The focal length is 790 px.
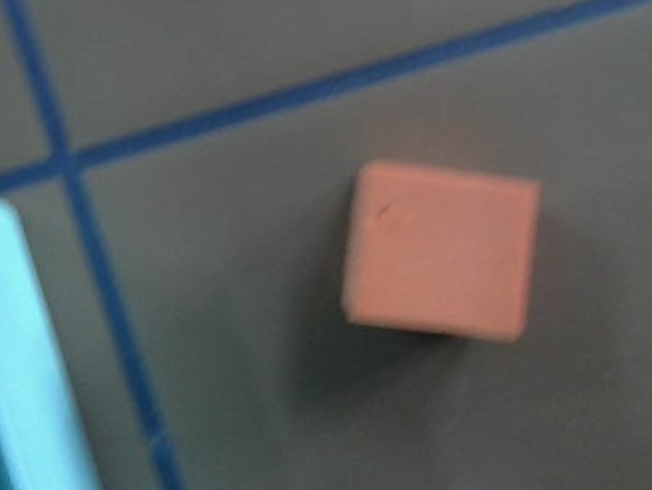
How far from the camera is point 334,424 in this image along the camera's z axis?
367 mm

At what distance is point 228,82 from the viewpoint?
0.353m

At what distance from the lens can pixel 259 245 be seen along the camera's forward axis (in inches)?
14.09

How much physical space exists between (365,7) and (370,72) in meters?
0.029

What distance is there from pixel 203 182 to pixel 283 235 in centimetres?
4.4

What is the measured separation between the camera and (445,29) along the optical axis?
356 mm

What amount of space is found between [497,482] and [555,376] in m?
0.055

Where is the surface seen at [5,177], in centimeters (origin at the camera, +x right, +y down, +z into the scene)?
(-14.6, -3.1, 35.2)

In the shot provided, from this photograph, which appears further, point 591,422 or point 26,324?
point 591,422

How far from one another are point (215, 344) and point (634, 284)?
19.1 centimetres

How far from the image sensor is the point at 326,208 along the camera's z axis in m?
0.359

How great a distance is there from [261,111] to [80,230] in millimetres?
99

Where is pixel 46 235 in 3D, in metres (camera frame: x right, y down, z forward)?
(-0.128, -0.004, 0.355)

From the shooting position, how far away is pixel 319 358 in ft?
1.192

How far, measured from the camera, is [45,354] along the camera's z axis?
346 millimetres

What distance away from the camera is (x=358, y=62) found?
1.166 feet

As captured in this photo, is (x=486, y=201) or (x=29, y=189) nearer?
(x=486, y=201)

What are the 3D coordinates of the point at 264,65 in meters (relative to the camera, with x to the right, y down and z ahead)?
(-0.028, -0.081, 0.353)

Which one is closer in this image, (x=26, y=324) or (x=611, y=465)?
(x=26, y=324)

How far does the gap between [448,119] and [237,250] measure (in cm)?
11.2

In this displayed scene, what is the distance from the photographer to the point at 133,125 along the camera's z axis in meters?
0.352
